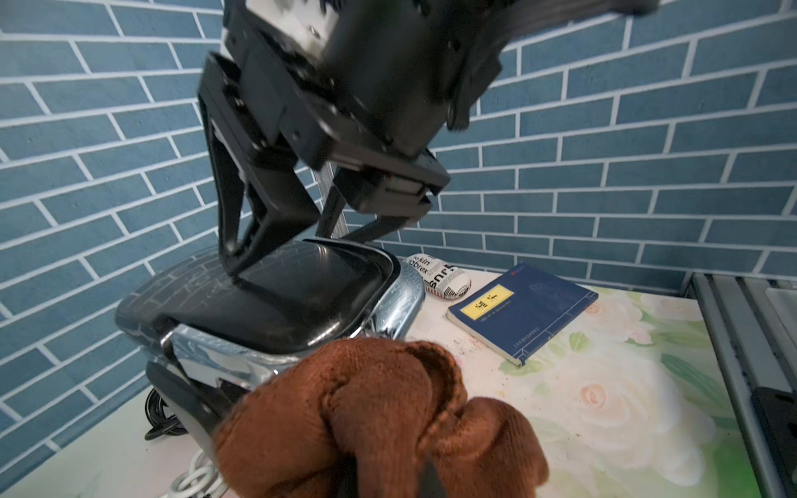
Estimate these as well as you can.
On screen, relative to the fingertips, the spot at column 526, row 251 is higher.
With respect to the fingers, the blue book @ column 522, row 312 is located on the right.
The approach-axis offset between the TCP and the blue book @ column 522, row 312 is 0.28 m.
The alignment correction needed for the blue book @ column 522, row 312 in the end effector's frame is 0.20 m right and 0.16 m down.
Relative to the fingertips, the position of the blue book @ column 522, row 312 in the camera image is higher.
